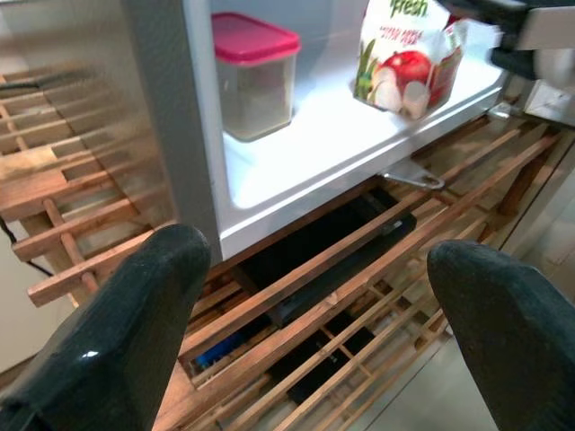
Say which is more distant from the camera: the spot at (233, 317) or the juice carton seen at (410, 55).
the juice carton seen at (410, 55)
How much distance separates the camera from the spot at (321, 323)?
224 mm
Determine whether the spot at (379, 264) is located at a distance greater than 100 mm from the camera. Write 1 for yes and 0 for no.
1
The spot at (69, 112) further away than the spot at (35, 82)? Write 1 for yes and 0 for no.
0
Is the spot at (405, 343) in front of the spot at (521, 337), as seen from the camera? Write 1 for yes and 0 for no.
0
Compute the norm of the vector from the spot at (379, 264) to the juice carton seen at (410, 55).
164 mm
